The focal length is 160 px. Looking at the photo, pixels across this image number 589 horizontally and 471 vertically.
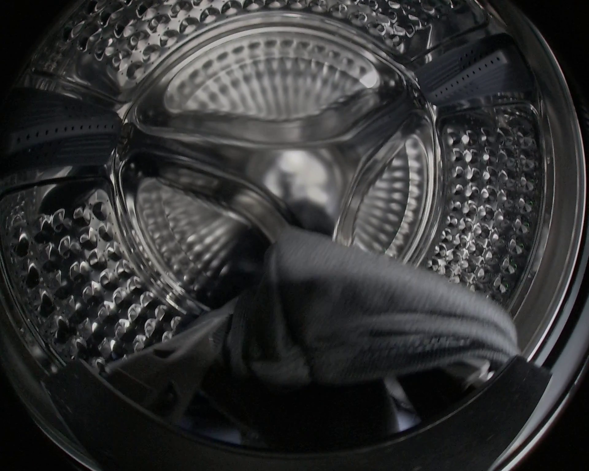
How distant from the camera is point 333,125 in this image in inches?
5.93

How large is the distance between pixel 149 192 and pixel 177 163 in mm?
55

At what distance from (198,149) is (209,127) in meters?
0.028

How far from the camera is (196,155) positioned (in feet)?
0.508

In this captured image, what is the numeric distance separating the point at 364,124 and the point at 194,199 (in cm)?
22.4

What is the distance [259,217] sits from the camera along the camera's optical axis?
0.167m

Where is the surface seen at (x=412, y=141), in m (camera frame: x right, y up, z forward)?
(0.184, 0.146, 0.191)

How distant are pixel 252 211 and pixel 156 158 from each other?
0.148 m

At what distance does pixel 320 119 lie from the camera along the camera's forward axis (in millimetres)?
149

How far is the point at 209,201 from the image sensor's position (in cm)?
16.6

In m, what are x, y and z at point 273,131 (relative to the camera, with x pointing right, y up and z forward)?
(-0.021, 0.106, 0.146)

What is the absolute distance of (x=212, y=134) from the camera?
14.6 centimetres

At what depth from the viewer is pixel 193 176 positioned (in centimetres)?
16.3

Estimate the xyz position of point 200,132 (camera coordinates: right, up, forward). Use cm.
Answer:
(-10.5, 11.4, 14.4)

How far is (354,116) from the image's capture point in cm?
15.8

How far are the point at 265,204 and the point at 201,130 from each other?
0.114m

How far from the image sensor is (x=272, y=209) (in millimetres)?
166

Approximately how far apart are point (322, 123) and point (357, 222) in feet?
0.391
